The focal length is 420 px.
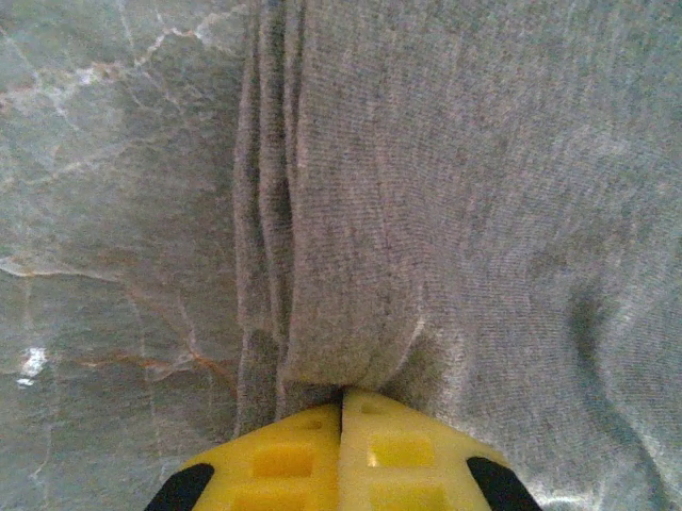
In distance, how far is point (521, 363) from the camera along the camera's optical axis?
10.0 cm

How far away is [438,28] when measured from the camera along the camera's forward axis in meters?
0.076

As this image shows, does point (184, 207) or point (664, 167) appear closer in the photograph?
point (184, 207)

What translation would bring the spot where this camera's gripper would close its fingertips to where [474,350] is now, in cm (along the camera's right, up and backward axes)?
(3.0, 1.3, -0.1)

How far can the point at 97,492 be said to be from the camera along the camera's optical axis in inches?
3.47

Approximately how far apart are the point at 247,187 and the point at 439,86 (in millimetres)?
41

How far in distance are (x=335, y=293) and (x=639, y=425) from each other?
0.101 metres

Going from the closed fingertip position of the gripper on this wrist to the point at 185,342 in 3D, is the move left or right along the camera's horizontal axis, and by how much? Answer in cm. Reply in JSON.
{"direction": "left", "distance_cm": 3.1}

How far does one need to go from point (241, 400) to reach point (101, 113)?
60 millimetres

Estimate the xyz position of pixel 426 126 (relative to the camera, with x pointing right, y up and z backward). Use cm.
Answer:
(1.8, 2.5, -8.1)

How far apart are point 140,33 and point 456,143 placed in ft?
0.196

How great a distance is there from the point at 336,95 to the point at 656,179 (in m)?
0.084

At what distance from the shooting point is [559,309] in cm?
10.4

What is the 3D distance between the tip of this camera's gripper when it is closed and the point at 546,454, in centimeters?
5.6

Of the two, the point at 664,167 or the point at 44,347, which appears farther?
the point at 664,167

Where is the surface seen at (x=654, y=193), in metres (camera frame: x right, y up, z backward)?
(0.078, 0.016, -0.102)

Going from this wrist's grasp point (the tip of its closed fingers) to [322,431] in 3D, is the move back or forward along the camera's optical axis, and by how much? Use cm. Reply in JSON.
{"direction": "back", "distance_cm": 2.1}

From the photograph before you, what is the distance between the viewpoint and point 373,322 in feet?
0.267

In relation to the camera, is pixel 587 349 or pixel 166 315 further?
pixel 587 349

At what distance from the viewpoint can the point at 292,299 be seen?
0.078 meters

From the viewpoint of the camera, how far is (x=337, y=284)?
0.255ft

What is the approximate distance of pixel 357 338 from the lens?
0.081 m

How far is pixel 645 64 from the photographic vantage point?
0.301 ft

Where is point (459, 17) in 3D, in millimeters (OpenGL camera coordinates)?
(23, 44, -77)
